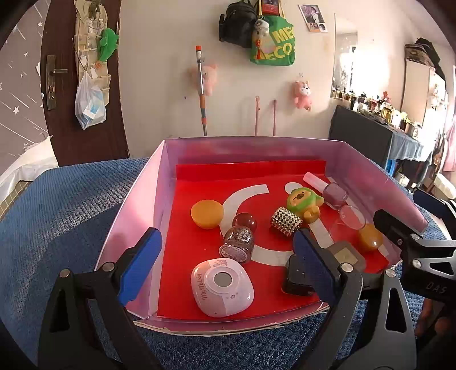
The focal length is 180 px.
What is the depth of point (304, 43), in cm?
95.7
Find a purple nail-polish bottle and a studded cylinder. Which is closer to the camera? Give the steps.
Purple nail-polish bottle: pixel (336, 193), depth ≈ 21.7 cm
Studded cylinder: pixel (286, 221), depth ≈ 18.1 cm
Depths: 18.1 < 21.7
Answer: studded cylinder
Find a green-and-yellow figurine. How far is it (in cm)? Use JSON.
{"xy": [303, 203], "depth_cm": 19.0}
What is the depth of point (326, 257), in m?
0.074
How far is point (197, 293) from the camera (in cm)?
11.0
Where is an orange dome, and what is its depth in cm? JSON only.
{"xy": [207, 213], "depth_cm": 19.4}
